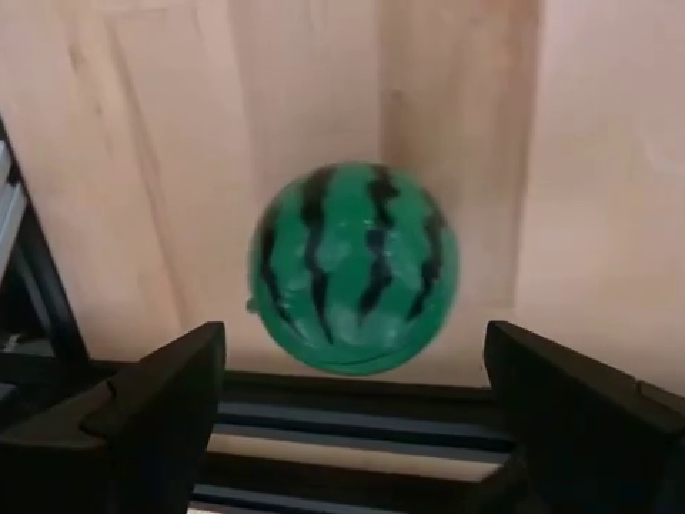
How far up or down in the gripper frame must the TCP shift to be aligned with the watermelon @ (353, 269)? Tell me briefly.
Roughly 0.017 meters up.
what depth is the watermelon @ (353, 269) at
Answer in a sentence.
I'd say 0.106 meters.
